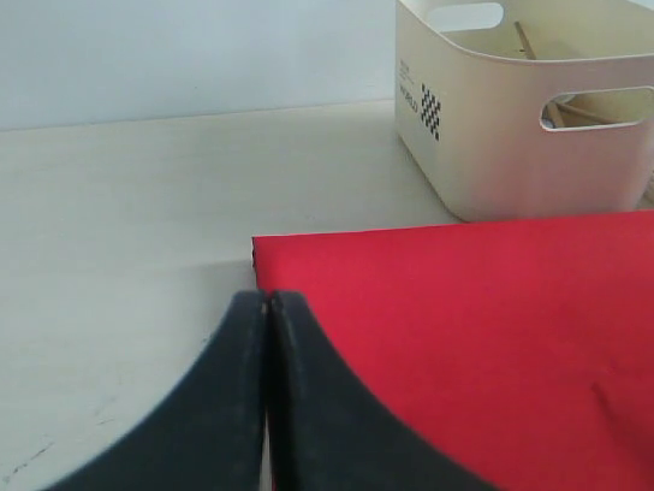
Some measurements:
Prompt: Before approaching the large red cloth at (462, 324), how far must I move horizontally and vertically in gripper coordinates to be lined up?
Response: The gripper should go 4.6 inches to the right and 5.4 inches down.

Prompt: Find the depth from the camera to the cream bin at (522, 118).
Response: I'd say 16.2 inches.

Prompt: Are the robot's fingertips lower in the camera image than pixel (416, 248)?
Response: Yes.

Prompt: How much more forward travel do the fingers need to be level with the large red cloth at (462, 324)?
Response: Roughly 8.0 inches ahead of the tips.

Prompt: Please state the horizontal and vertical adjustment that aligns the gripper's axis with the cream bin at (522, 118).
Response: Aligning the claw with the cream bin at (522, 118) in the gripper's frame takes 6.9 inches to the right and 1.4 inches down.

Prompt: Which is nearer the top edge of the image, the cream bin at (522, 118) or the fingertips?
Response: The cream bin at (522, 118) is nearer the top of the image than the fingertips.

